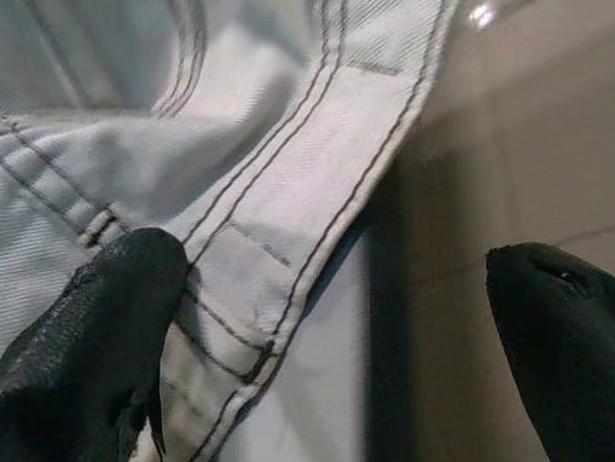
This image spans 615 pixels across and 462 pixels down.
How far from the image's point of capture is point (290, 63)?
0.397ft

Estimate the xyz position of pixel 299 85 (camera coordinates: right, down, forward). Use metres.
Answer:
(-0.002, -0.036, 0.120)

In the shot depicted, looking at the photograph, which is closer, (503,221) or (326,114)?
(326,114)

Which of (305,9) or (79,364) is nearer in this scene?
(79,364)

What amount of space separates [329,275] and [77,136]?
0.204 ft

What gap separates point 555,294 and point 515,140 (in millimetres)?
884

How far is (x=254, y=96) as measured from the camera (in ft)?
0.396

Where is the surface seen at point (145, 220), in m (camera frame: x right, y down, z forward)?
(-0.037, -0.002, 0.110)

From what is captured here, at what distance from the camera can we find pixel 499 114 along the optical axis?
913 mm

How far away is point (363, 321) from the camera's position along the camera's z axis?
92 mm

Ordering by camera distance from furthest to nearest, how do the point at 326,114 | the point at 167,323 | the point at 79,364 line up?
the point at 326,114, the point at 167,323, the point at 79,364

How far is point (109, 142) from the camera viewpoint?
0.106m

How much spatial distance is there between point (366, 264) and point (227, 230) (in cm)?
3.2

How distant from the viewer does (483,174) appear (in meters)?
0.895

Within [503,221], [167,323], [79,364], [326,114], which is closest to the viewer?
[79,364]

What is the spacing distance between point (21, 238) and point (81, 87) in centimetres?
4.3

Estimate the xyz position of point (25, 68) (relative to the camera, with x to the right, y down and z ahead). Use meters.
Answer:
(-0.067, -0.039, 0.112)

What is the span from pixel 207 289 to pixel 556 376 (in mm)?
65

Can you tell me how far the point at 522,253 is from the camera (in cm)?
9.4

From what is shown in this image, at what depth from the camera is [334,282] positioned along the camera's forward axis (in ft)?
0.330

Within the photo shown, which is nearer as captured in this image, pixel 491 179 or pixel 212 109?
pixel 212 109

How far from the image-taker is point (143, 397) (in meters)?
0.075

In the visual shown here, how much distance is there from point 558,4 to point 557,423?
41.50 inches
